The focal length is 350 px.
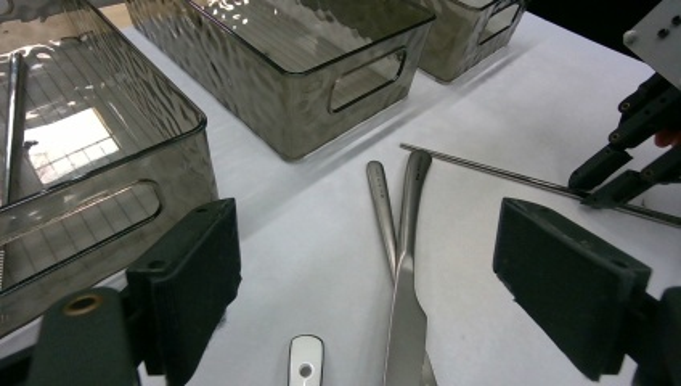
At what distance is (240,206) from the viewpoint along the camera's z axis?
23.4 centimetres

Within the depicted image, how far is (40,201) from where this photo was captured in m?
0.135

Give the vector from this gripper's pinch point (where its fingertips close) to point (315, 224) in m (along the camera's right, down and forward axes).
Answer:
(-0.026, 0.013, 0.119)

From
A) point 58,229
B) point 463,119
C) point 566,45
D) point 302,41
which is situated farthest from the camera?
point 566,45

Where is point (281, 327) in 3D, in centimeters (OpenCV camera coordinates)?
(-3.2, 7.2, 18.9)

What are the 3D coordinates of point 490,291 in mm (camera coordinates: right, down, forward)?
(94, 61, 217)

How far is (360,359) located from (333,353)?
0.58 inches

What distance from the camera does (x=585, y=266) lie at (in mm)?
69

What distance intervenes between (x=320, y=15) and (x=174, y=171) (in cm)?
27.0

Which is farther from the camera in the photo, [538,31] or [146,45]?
[538,31]

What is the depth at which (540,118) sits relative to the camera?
13.40 inches

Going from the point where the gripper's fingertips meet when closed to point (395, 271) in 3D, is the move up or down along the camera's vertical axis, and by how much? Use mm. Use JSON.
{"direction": "down", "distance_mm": 40}

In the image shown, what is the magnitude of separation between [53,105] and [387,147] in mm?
264

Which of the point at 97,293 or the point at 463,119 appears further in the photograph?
the point at 463,119

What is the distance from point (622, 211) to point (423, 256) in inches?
7.03

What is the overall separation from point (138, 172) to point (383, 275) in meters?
0.144

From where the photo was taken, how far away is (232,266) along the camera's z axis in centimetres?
9.1

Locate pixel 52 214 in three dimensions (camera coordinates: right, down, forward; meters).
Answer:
(-0.118, 0.009, 0.142)

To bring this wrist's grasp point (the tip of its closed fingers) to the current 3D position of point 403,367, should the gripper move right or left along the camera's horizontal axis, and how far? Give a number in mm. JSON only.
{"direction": "right", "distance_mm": 21}

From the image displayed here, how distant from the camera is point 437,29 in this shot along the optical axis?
328 mm

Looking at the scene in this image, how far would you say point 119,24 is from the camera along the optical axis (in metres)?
0.357

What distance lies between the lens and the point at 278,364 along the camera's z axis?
17.7cm

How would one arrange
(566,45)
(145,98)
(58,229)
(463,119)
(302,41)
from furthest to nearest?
(566,45) → (302,41) → (463,119) → (145,98) → (58,229)

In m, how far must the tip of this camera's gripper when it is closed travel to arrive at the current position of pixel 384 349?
0.108

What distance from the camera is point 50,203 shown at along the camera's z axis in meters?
0.138

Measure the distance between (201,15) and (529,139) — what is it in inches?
11.38

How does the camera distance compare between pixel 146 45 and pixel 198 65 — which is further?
pixel 146 45
